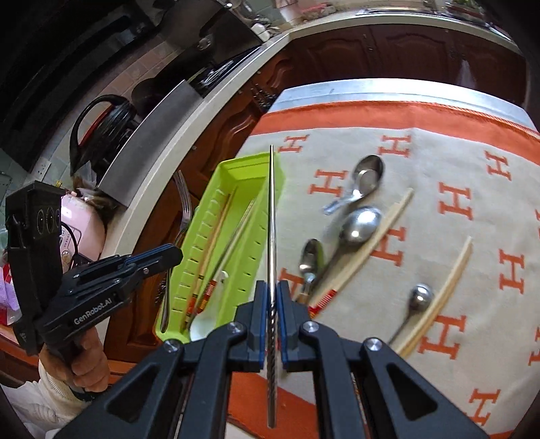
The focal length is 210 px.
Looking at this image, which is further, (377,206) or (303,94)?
(303,94)

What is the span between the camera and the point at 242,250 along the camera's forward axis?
23.0 centimetres

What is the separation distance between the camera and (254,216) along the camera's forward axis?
243mm

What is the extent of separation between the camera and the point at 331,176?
26.8 centimetres

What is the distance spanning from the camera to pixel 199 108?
1.443 feet

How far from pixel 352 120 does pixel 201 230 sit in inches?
12.27

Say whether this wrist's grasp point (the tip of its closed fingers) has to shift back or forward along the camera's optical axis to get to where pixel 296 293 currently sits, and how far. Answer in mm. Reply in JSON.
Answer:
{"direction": "forward", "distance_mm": 93}

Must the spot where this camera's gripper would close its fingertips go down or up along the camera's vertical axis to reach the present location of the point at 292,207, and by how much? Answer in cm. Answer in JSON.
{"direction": "up", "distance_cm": 7.0}

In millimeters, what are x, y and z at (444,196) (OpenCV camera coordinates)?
(204, -43, 176)

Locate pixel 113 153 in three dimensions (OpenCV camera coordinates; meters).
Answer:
(-0.432, -0.218, 0.412)

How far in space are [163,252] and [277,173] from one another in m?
0.188

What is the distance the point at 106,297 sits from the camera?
0.099 meters

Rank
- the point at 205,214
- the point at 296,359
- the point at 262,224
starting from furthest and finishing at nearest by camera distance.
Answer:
the point at 205,214 > the point at 262,224 > the point at 296,359

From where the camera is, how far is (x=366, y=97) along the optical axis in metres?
0.311

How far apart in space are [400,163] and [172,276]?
353 millimetres

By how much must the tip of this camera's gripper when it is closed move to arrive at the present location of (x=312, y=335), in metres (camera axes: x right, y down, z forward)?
(0.015, 0.004, -0.056)

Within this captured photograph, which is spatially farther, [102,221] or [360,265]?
[102,221]

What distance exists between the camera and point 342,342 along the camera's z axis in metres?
0.070

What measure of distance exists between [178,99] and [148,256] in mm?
455

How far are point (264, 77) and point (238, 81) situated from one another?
0.526 ft

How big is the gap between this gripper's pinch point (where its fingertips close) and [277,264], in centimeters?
12.2

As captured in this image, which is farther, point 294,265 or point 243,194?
point 243,194

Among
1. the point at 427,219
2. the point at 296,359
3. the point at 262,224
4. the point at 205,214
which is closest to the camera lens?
the point at 296,359

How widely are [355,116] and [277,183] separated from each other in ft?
0.630

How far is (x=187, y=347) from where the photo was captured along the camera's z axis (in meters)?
0.069

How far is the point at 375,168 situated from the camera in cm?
22.9

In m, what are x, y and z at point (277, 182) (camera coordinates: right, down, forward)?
(0.009, -0.071, 0.288)
